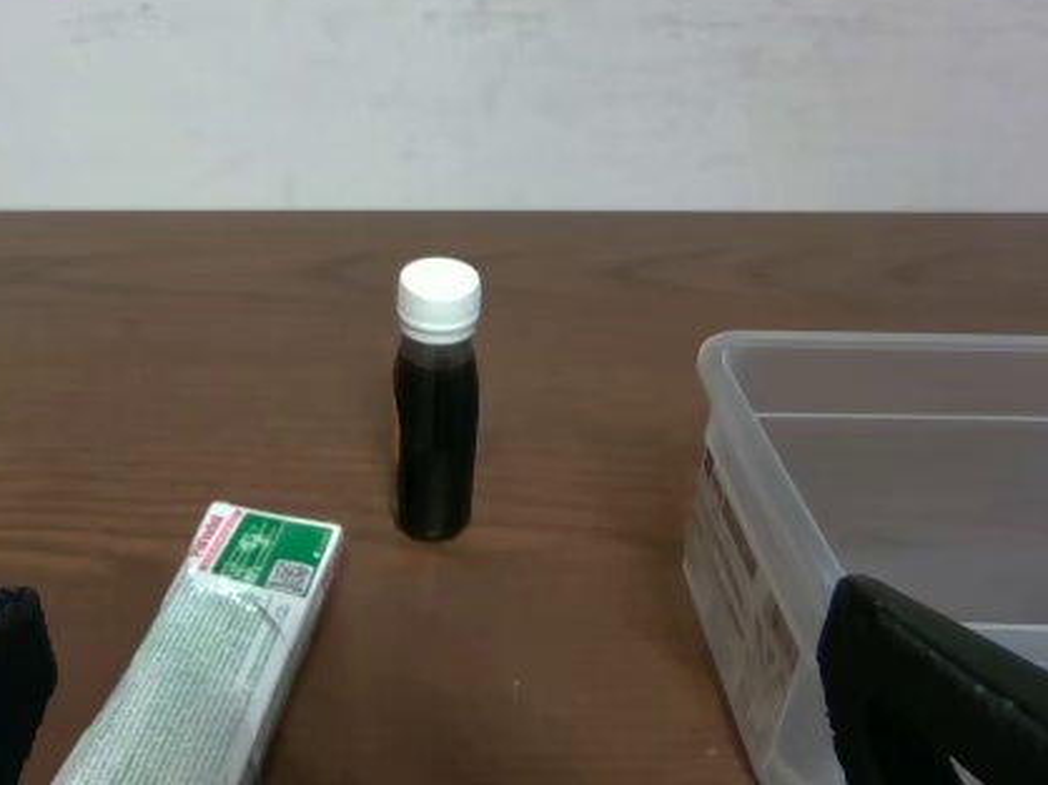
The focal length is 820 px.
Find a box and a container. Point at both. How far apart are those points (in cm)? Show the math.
Box: at (179, 731), depth ≈ 23.1 cm
Container: at (976, 470), depth ≈ 30.4 cm
Difference across the image ≈ 28.5 cm
Depth difference = 30.4 - 23.1 = 7.3 cm
Total distance = sqrt(difference across the image^2 + depth difference^2) = sqrt(28.5^2 + 7.3^2) = 29.4 cm
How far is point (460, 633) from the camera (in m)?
0.298
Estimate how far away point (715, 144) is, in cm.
59.7
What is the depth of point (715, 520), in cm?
27.9
